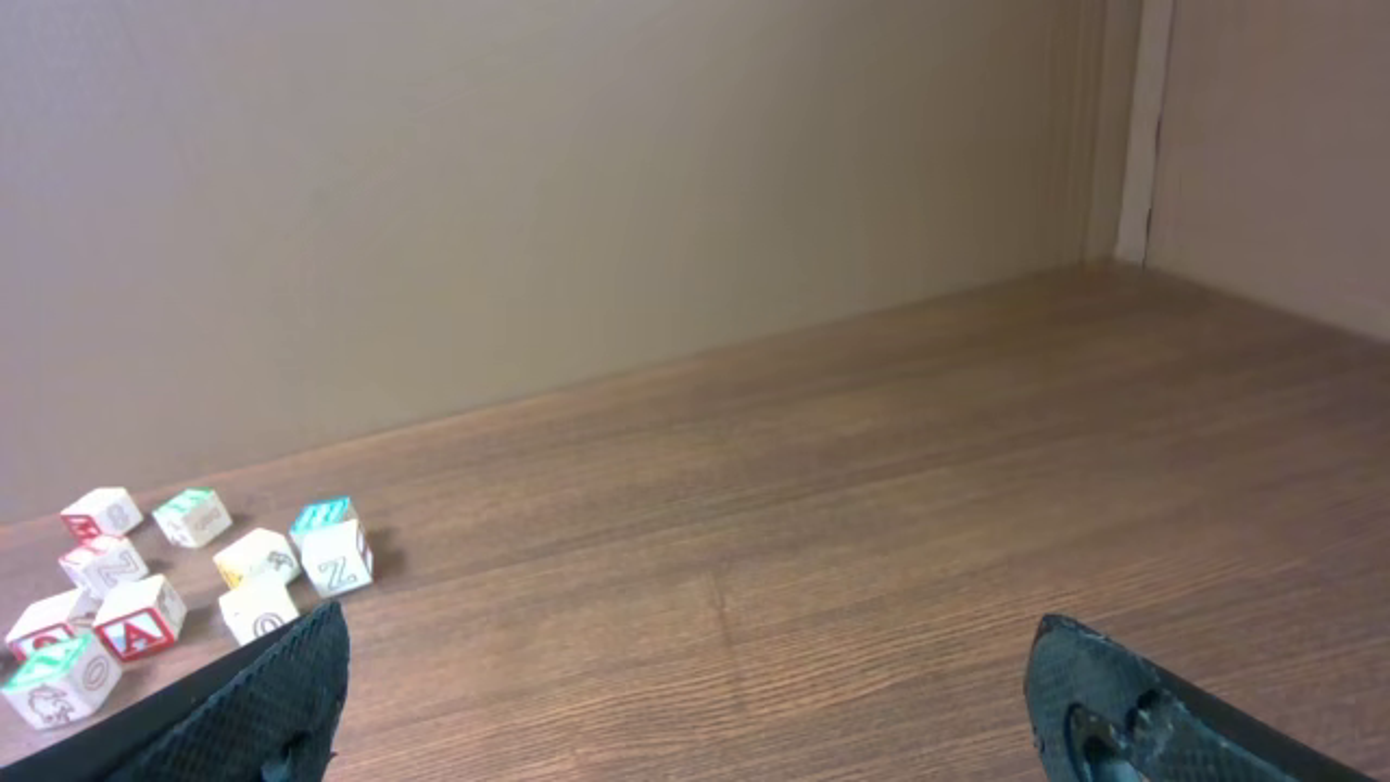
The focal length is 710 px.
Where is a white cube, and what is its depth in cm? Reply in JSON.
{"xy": [190, 518], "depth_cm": 48.9}
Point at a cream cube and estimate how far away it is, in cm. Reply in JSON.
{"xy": [257, 555], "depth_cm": 41.9}
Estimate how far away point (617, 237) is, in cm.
59.8
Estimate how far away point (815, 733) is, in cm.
28.5
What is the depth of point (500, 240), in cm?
57.6
